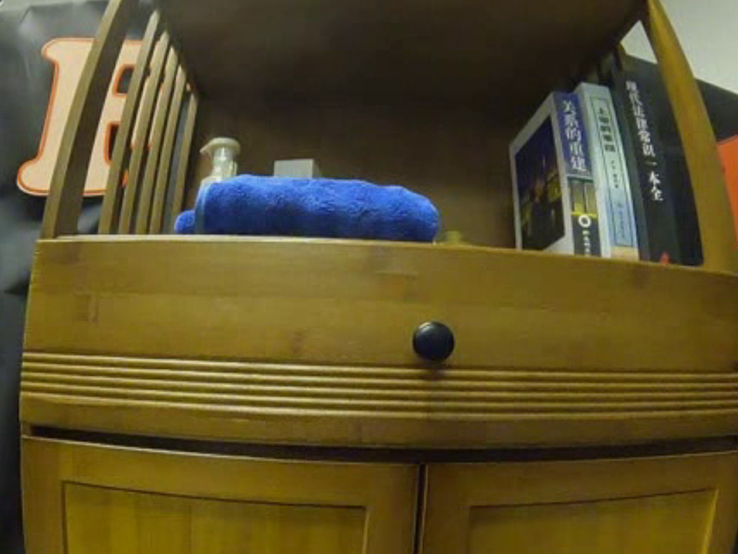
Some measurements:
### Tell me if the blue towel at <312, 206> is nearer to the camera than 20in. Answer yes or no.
yes

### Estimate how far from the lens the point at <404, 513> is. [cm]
30.8cm

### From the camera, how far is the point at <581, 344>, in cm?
33.8cm

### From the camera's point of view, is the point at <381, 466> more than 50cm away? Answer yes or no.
no

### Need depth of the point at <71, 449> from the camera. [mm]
294mm

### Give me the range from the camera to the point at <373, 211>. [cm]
38.4cm

